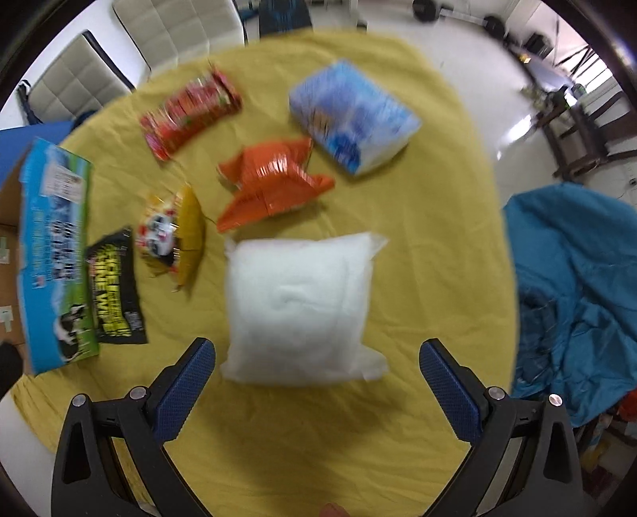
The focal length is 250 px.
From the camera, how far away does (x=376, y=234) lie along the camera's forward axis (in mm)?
194

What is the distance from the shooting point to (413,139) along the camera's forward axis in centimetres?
19.5

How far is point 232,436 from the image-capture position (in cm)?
20.4

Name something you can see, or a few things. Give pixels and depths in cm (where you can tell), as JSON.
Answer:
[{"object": "white pillow-like bag", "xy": [297, 306], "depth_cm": 15.5}, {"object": "blue beanbag", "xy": [573, 294]}]

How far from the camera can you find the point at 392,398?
19.3 cm

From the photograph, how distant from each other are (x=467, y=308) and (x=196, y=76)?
16.33 inches

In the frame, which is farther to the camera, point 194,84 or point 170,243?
point 194,84

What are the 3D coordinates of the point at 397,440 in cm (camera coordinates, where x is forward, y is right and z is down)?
(19.4, 8.3, 17.4)

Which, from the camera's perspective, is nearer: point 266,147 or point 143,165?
point 266,147

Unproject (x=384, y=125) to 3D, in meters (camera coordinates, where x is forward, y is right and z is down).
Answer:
(0.163, 0.054, -0.113)

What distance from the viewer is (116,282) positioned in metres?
0.208

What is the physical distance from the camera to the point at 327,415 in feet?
0.659

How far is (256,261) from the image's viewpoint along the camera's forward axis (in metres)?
0.162

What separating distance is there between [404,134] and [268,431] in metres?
0.297

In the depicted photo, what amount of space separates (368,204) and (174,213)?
16.2 centimetres

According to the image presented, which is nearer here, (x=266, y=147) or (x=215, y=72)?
(x=266, y=147)

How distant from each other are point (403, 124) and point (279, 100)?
5.13 inches

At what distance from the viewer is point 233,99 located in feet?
0.677
